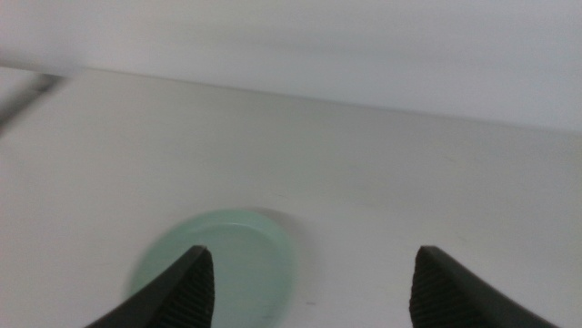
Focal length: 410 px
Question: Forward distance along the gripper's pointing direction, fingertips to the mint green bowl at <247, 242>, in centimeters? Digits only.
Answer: 33.1

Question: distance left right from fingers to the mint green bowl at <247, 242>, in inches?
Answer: 2.4 left

